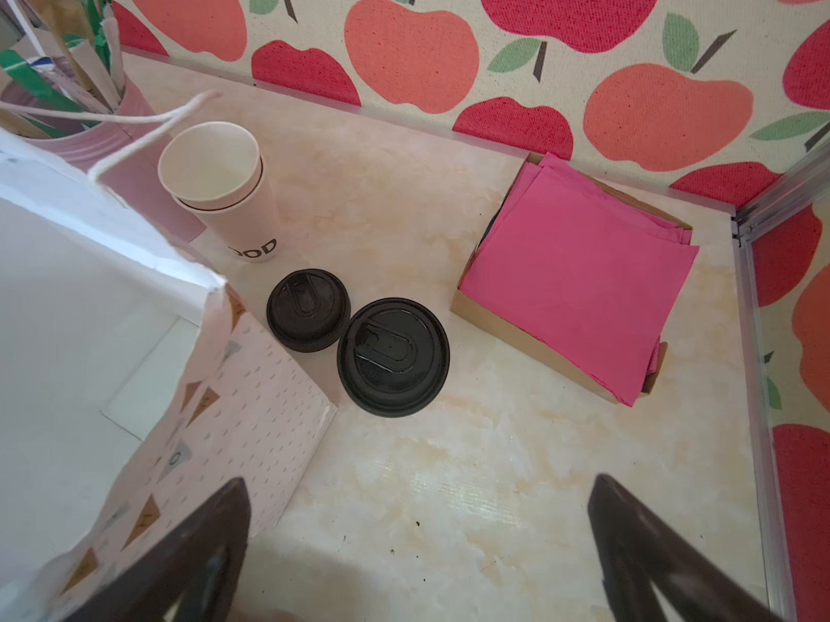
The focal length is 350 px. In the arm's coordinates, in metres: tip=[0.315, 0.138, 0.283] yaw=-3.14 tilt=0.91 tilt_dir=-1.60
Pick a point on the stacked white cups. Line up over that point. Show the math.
Stacked white cups: at (232, 216)
Going straight down, the gripper lands at: (404, 478)
Gap right in the image ≈ -0.166 m
Gap up in the image ≈ 0.209 m
Image right, in the arm's axes = (cos(yaw), sin(yaw)) = (cos(-3.14), sin(-3.14)) = (-1.000, -0.002)
Image up, in the arm's axes = (-sin(yaw), cos(yaw)) = (0.002, -1.000)
Move = gap right × image right + gap up × image up = -0.166 × (-1.000, -0.002) + 0.209 × (0.002, -1.000) = (0.166, -0.209) m
Target = tip + move = (0.315, 0.138) + (0.166, -0.209) = (0.481, -0.071) m
Distance to move = √(0.166² + (-0.209)²) = 0.267 m
Already lined up (within 0.02 m)? 0.267 ≥ 0.02, so no
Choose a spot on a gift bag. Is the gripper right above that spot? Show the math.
Gift bag: at (239, 420)
Going straight down, the gripper lands at: (404, 478)
Gap right in the image ≈ -0.087 m
Gap up in the image ≈ 0.028 m
Image right, in the arm's axes = (cos(yaw), sin(yaw)) = (cos(-3.14), sin(-3.14)) = (-1.000, -0.002)
Image up, in the arm's axes = (-sin(yaw), cos(yaw)) = (0.002, -1.000)
Move = gap right × image right + gap up × image up = -0.087 × (-1.000, -0.002) + 0.028 × (0.002, -1.000) = (0.087, -0.028) m
Target = tip + move = (0.315, 0.138) + (0.087, -0.028) = (0.402, 0.110) m
Distance to move = √(0.087² + (-0.028)²) = 0.091 m
Lined up (within 0.02 m)? 0.091 ≥ 0.02, so no
